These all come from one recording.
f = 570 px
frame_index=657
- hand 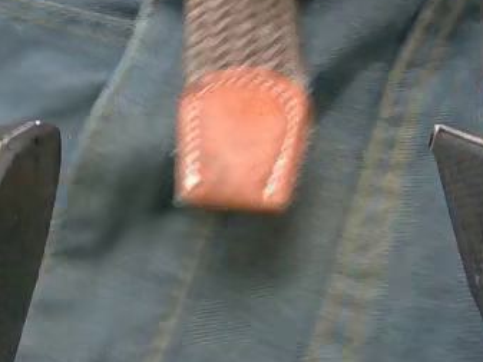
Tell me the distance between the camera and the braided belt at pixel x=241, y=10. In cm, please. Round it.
20 centimeters
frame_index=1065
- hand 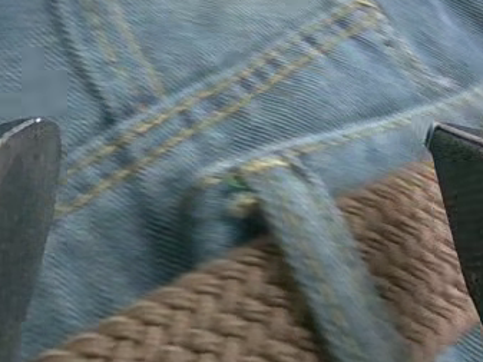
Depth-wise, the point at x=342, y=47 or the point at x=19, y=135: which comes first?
the point at x=19, y=135
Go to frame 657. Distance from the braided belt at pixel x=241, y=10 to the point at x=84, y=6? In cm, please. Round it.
9 centimeters
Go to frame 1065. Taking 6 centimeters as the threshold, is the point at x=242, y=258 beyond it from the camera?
yes
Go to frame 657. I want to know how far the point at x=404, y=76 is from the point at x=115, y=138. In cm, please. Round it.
11 centimeters
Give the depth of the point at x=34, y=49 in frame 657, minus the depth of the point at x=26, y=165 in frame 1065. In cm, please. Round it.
17 centimeters
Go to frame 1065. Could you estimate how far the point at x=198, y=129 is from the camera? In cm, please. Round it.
11 centimeters
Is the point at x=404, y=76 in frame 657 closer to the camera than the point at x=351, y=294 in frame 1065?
no
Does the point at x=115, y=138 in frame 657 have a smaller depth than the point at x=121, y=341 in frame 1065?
no
